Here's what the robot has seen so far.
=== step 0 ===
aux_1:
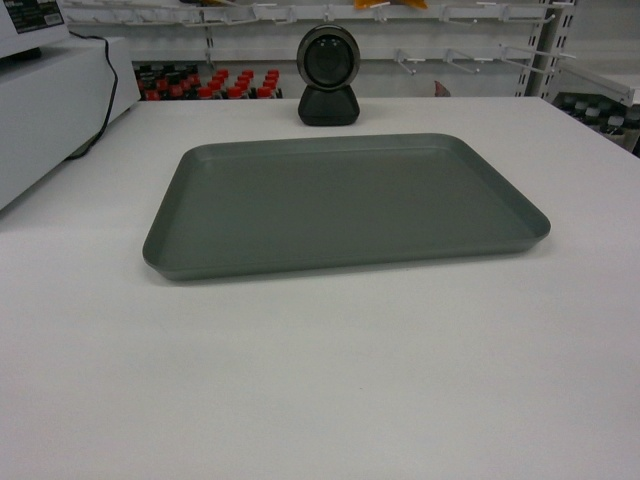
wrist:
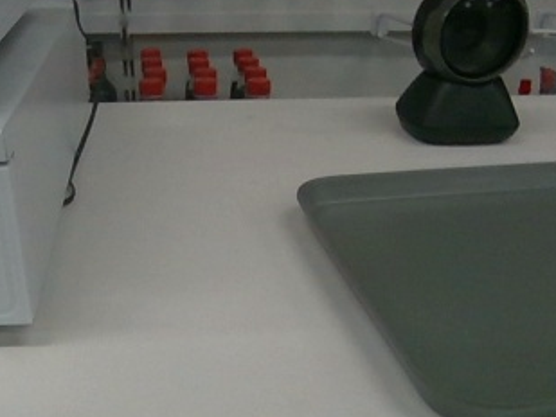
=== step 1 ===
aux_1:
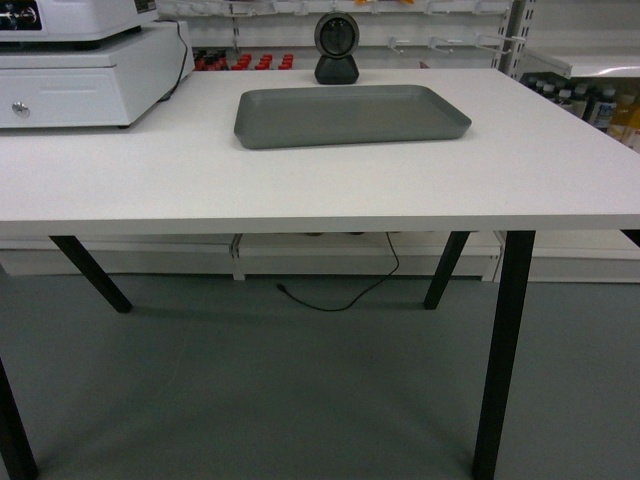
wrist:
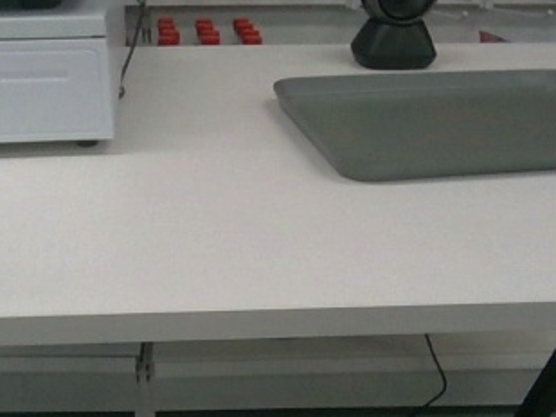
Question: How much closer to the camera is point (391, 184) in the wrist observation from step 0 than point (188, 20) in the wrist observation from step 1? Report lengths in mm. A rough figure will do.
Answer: 944 millimetres

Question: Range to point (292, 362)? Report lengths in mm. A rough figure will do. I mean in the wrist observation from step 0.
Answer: about 346 millimetres

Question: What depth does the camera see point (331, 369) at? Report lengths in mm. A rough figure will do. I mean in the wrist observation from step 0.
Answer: about 343 millimetres

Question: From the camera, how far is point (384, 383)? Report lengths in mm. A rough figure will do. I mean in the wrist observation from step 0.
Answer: about 334 millimetres

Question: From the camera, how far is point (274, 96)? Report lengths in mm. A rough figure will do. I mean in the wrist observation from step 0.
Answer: about 1266 millimetres

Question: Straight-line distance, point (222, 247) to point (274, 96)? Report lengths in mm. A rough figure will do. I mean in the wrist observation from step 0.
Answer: about 831 millimetres

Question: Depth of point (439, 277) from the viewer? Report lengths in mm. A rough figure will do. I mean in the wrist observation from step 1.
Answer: about 444 millimetres

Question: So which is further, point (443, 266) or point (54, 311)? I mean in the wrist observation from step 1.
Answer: point (443, 266)

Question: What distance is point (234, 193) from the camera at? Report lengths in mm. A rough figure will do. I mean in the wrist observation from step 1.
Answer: about 550 millimetres

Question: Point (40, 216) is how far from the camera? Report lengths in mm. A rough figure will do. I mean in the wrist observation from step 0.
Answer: about 383 millimetres

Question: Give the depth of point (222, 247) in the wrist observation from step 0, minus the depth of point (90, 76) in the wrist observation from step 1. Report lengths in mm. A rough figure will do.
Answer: -122 millimetres

